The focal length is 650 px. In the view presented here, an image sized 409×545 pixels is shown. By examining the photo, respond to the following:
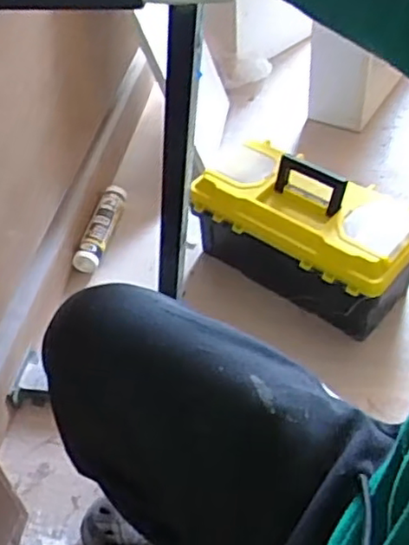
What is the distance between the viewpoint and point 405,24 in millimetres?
301

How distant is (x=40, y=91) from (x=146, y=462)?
664mm

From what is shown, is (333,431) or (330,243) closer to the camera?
(333,431)

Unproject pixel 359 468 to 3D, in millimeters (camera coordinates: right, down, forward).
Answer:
(126, 159, 528)

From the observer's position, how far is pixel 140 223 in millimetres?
1407

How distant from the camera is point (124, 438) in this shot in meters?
0.551

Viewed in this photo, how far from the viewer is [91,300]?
1.862ft

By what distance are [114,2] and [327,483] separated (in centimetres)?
38.8

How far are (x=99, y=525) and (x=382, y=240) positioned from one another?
0.594 metres

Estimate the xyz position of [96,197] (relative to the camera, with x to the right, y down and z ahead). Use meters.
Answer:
(-0.218, -0.152, 1.310)

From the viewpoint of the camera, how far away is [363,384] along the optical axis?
3.475 feet

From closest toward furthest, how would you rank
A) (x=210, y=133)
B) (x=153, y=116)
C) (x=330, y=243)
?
1. (x=330, y=243)
2. (x=153, y=116)
3. (x=210, y=133)

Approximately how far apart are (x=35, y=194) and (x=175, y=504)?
2.097 feet

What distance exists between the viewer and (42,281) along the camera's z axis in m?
1.168

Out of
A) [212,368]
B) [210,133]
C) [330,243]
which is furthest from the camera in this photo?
[210,133]

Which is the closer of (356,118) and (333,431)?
(333,431)

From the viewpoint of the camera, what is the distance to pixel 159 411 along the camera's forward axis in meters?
0.538

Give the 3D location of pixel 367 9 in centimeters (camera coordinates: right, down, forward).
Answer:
(7.6, -12.3, 30.3)

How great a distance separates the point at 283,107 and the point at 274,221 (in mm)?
621

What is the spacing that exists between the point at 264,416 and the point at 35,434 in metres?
0.598

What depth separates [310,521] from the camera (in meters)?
0.513

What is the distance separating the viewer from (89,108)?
3.936 feet

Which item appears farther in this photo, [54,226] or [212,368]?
[54,226]
